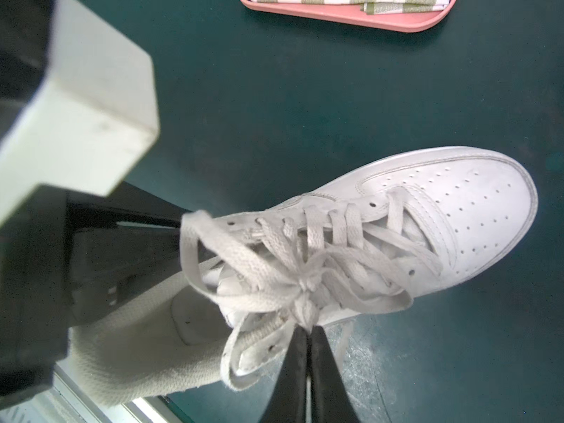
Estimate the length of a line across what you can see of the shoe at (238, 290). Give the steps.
Actual size ≈ 26.4 cm
Opposite edges: (78, 368), (510, 158)
Apparent size = √((510 - 78)² + (368 - 158)²) = 480 px
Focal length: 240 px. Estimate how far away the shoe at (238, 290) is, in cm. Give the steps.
Depth = focal length · actual size / apparent size = 240 · 26.4 / 480 = 13.2 cm
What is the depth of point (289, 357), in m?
0.080
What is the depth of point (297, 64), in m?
0.243
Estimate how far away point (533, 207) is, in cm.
15.2
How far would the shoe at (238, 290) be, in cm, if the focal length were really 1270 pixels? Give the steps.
Depth = focal length · actual size / apparent size = 1270 · 26.4 / 480 = 69.8 cm
